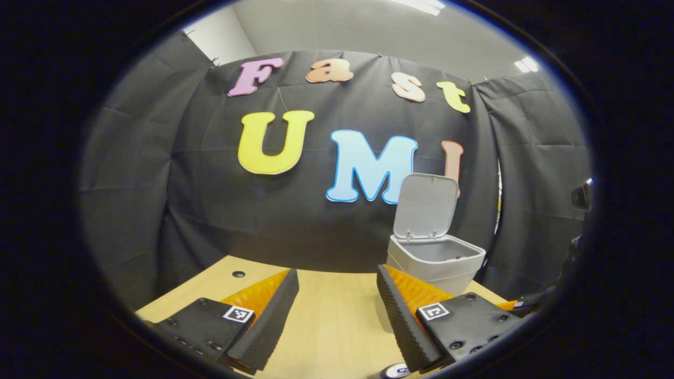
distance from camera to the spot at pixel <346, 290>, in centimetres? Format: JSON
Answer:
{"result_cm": 55.4}
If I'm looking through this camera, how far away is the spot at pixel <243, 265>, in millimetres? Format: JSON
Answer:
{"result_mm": 634}
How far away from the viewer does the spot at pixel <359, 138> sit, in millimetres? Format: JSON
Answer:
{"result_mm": 703}
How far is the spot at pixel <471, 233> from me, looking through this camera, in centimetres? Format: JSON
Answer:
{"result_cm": 74.2}
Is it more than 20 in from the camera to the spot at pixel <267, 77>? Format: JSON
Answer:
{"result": true}
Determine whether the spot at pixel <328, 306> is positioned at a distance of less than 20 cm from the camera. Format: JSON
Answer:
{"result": false}
